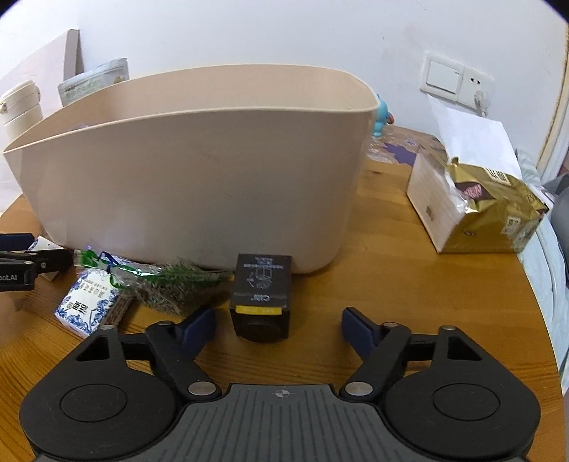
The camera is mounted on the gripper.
**What distance separates point <341, 380> from the camera?**
Roughly 13.7 cm

**How far from point <416, 41> is point <341, 380>?**
Roughly 54.9 cm

**Please tell me whether point <498, 332> or point <136, 184> is farther from the camera.**
Point <498, 332>

